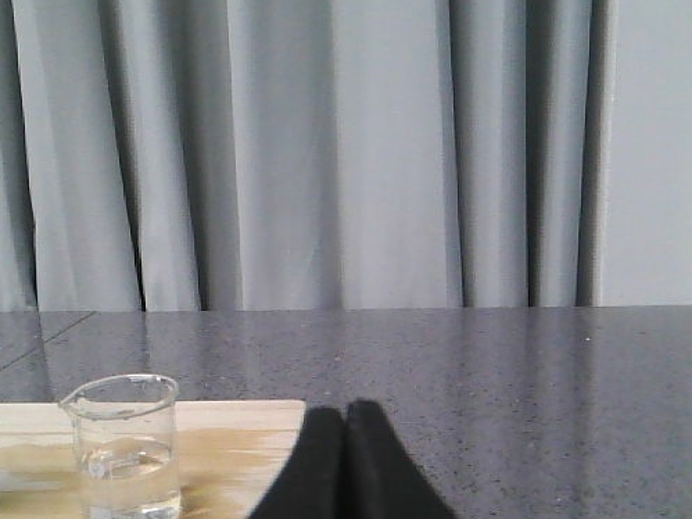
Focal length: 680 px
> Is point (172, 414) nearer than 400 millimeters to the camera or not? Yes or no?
Yes.
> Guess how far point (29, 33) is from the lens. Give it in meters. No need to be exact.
0.73 meters.
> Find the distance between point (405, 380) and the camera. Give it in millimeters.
537 millimeters.
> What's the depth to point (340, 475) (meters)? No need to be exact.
0.09 meters.
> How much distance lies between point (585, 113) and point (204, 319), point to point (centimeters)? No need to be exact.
47 centimeters.
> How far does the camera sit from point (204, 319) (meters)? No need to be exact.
0.74 meters.
